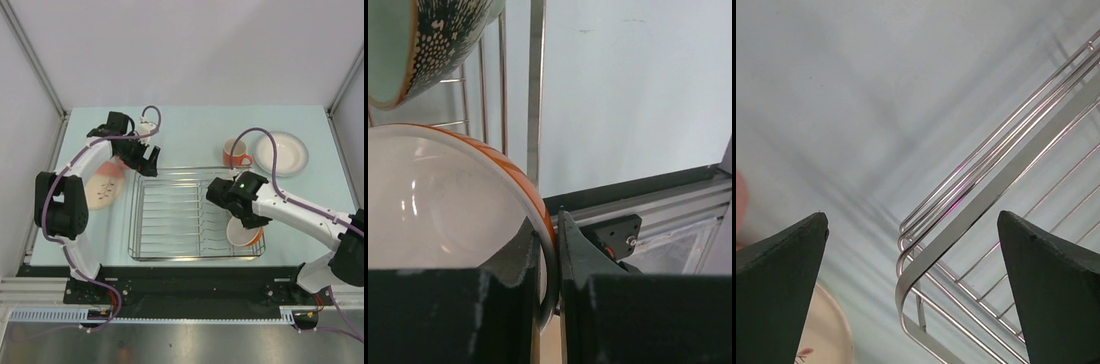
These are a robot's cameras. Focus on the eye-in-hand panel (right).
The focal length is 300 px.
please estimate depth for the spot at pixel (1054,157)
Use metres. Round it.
0.26
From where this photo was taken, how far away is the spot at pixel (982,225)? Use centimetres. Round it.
26
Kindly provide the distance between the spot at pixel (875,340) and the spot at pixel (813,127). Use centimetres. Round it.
19
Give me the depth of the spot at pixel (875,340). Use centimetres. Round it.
27
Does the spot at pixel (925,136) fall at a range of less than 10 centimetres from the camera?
no
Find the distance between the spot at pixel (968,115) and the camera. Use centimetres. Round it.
24
